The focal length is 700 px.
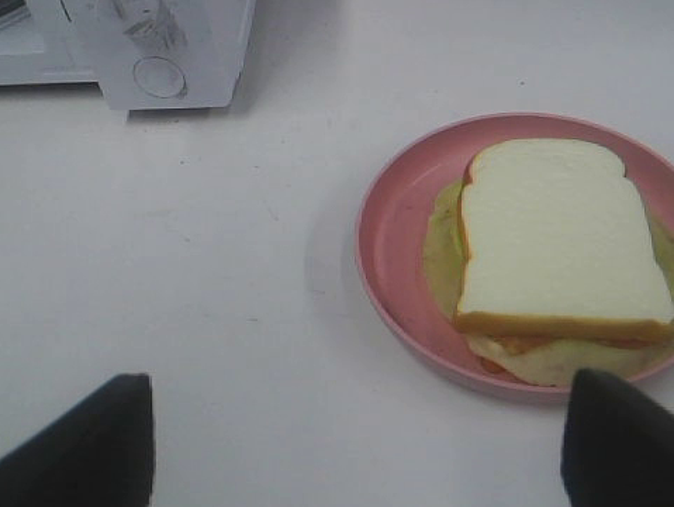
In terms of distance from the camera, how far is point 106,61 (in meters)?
0.50

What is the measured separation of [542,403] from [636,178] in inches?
6.56

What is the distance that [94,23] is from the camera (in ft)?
1.56

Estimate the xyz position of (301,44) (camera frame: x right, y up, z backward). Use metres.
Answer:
(-0.030, 0.178, -0.597)

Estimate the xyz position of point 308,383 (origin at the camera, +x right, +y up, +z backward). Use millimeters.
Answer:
(-16, -73, -395)

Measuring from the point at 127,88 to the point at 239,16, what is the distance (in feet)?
0.35

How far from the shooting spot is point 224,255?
0.46 meters

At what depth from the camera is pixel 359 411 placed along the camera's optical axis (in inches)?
15.03

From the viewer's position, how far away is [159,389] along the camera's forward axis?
1.317 ft

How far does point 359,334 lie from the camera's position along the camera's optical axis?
16.24 inches

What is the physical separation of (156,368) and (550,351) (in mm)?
220

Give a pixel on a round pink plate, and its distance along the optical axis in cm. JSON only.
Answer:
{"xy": [394, 231], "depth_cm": 45.1}

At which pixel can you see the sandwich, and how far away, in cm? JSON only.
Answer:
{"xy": [559, 248], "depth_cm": 37.5}

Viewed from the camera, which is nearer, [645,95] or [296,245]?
[296,245]

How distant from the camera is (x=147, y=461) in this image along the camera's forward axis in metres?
0.12

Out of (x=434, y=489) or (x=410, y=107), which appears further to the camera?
(x=410, y=107)

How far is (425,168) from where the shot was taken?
47.0 centimetres

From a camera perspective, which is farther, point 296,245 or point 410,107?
point 410,107

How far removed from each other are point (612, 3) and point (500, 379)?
0.39 meters
